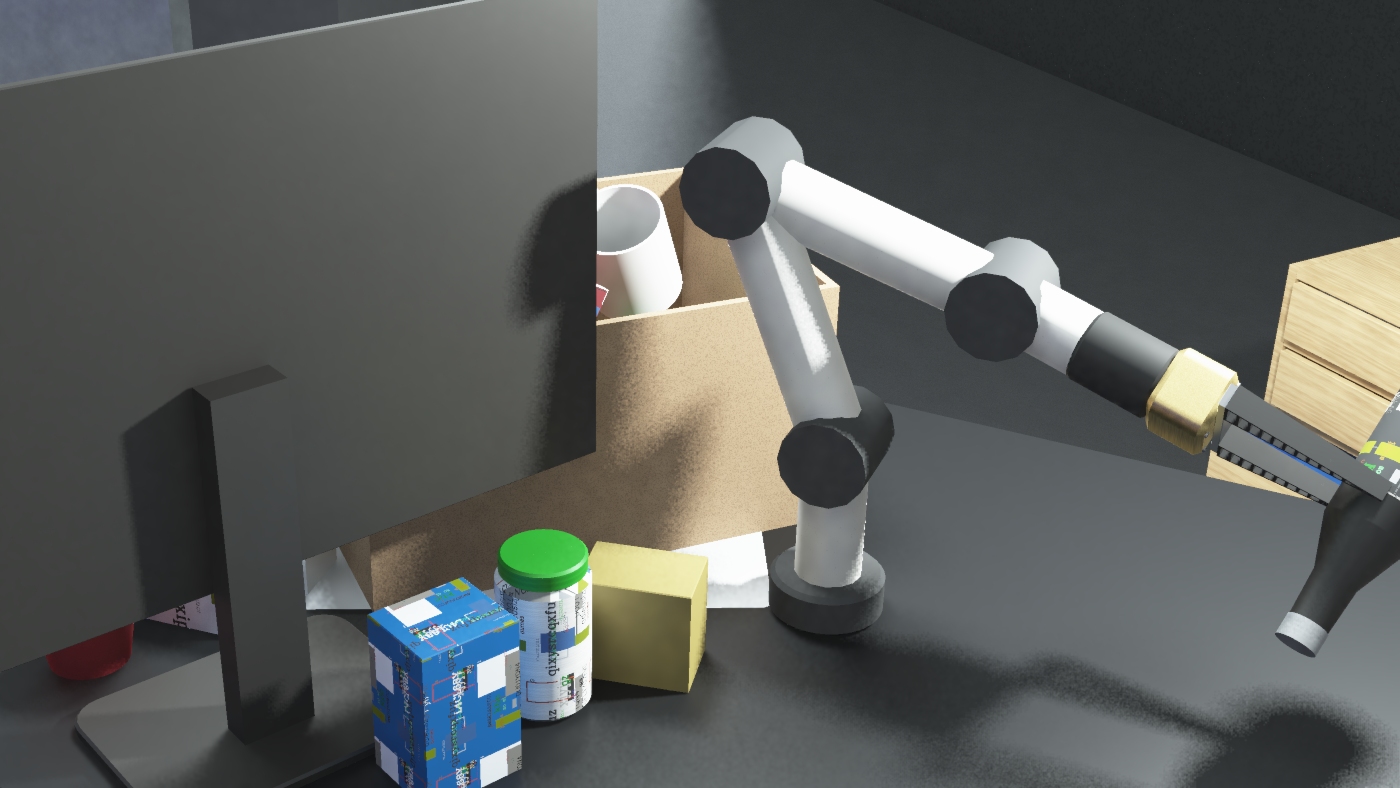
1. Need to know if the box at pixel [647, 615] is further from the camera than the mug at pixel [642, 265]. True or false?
False
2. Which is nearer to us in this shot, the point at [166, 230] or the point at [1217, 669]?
Looks like the point at [166, 230].
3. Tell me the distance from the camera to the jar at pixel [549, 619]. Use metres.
Roughly 1.30 m from the viewpoint.
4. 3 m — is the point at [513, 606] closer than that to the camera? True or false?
True
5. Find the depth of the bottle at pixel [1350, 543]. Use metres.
That's 1.25 m.
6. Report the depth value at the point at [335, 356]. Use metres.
Close to 1.26 m.
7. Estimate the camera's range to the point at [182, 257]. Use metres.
The depth is 1.15 m.
